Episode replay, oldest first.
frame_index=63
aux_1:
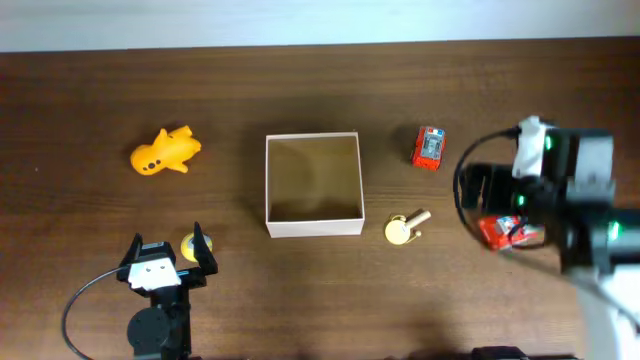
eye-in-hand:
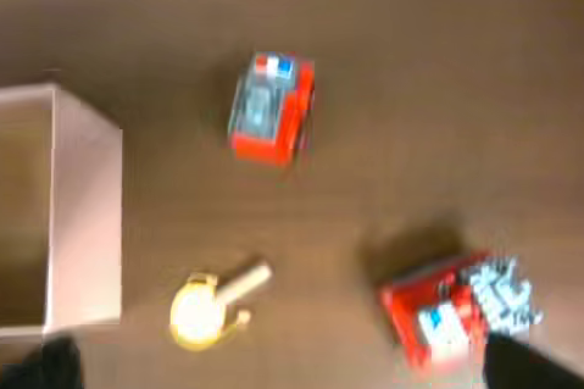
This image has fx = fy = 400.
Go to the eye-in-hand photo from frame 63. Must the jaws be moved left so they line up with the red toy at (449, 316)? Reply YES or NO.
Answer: NO
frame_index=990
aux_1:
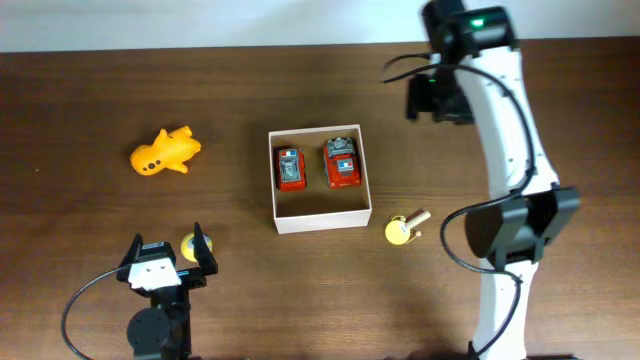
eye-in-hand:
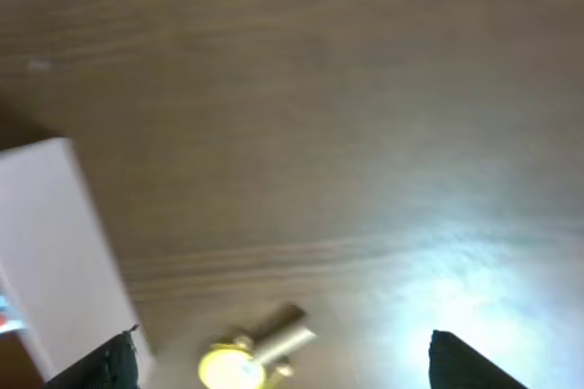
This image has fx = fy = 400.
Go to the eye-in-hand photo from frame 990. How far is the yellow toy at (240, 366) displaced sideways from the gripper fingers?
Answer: Left by 2.6 cm
